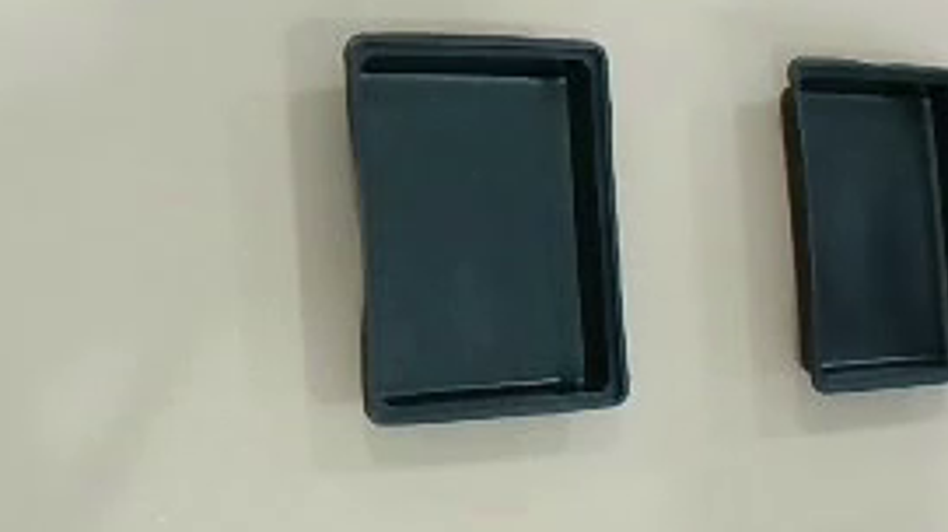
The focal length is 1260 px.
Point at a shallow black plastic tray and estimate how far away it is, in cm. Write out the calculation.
Position in the image: (484, 134)
Edge pixels: (476, 40), (497, 414)
Apparent size = √((497 − 476)² + (414 − 40)²) = 375 px
Physical size ≈ 18.9 cm
Distance from the camera = focal length × physical size ÷ apparent size = 1260 × 18.9 ÷ 375 = 63.5 cm
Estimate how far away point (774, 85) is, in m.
0.710
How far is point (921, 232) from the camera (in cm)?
74.5
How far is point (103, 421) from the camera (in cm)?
58.0
